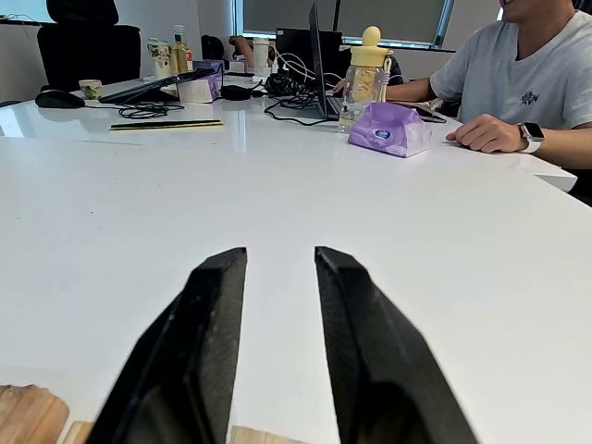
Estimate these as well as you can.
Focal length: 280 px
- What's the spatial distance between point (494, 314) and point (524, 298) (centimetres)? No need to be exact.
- 4 centimetres
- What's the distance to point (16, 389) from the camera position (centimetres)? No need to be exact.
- 12 centimetres
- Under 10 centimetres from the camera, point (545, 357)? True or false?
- false
